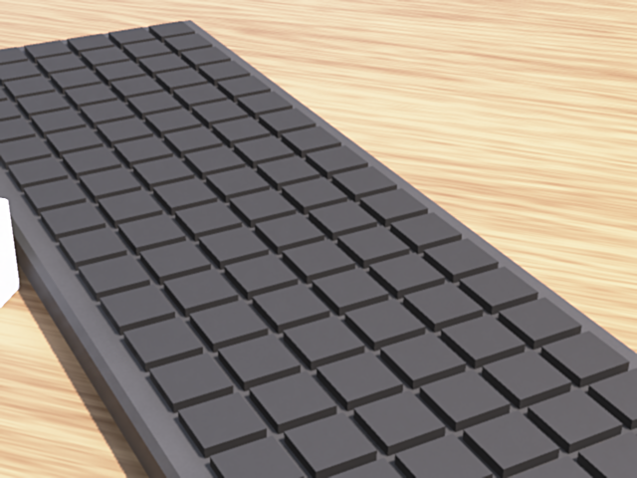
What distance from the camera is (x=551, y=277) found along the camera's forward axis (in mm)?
368

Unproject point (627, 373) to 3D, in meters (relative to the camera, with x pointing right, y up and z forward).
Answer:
(0.079, -0.034, 0.294)

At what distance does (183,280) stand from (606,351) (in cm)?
11.9

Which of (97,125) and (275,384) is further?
(97,125)

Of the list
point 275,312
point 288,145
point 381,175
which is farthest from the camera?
point 288,145

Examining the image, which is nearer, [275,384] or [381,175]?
[275,384]

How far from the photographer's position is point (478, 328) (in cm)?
31.1

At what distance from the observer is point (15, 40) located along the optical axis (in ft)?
1.814

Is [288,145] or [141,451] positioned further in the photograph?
[288,145]

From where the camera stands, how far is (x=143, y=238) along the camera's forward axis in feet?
1.155

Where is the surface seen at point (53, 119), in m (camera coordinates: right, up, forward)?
(-0.099, 0.045, 0.430)

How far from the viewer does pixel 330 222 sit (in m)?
0.362

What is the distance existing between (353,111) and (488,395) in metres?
0.219

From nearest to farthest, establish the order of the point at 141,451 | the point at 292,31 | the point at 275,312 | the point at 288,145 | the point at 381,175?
the point at 141,451, the point at 275,312, the point at 381,175, the point at 288,145, the point at 292,31

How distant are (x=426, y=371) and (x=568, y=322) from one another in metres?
0.047

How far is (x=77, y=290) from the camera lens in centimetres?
33.2

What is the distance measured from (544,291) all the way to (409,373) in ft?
0.203

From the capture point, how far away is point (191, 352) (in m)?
0.301

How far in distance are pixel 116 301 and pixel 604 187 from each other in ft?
0.636

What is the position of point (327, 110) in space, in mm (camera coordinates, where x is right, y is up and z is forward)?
(4, 54, 483)

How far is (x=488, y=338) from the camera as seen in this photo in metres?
0.307

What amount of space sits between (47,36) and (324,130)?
0.651ft

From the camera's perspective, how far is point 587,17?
592mm
